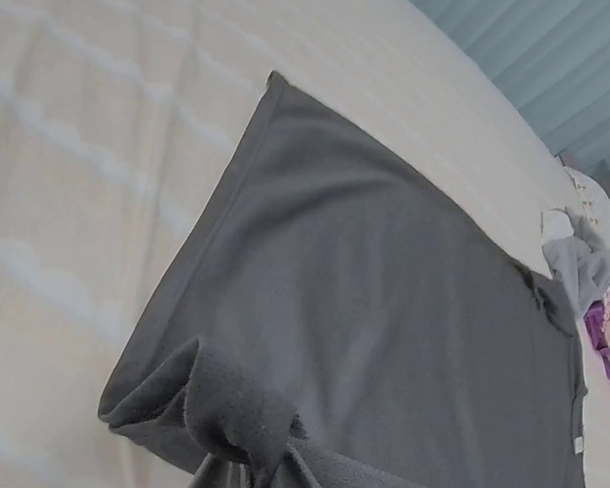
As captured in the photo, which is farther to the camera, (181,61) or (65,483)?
(181,61)

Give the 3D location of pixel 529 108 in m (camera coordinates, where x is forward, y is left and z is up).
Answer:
(1.485, -1.089, 0.655)

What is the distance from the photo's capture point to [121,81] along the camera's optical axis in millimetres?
210

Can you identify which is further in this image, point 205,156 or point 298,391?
point 205,156

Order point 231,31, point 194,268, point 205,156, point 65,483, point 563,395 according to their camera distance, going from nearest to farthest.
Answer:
point 65,483, point 194,268, point 205,156, point 231,31, point 563,395

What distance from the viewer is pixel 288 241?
228 mm

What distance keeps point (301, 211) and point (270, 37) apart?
9.13 inches

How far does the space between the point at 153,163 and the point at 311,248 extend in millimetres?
116

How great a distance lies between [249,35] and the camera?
0.330 metres

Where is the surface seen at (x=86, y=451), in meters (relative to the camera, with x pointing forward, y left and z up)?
(0.116, 0.093, -0.091)

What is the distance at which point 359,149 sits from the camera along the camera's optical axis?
32.9cm

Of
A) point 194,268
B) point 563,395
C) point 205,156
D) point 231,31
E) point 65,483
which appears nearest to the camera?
point 65,483

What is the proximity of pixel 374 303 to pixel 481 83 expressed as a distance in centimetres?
104.5

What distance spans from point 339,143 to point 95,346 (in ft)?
0.848

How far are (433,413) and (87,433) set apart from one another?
23.2 cm

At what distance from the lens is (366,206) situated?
0.295 metres

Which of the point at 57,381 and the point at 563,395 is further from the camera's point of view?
the point at 563,395

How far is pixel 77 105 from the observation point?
18.2 cm

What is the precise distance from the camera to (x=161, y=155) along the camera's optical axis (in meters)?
0.202

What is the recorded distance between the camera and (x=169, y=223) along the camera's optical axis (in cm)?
18.6

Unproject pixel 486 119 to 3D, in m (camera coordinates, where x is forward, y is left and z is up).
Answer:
(0.754, -0.427, 0.291)

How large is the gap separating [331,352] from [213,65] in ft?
0.815

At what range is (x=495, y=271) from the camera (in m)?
0.400
